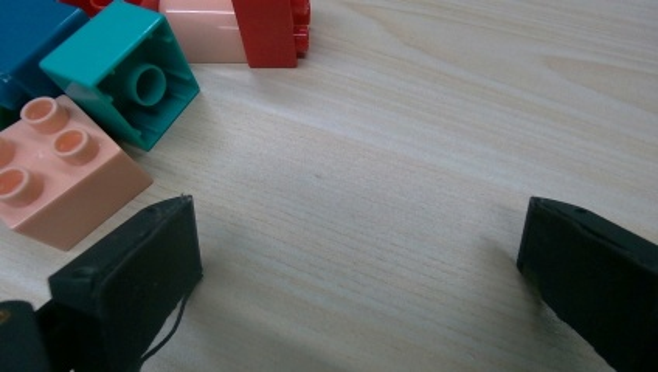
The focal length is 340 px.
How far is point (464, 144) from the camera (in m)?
0.117
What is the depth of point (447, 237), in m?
0.102
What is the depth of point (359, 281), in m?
0.096
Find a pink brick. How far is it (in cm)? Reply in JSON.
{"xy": [62, 182], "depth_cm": 8.9}
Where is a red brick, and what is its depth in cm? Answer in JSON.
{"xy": [272, 31], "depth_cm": 11.9}
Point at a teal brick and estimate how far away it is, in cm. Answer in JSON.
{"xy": [124, 73], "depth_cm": 10.0}
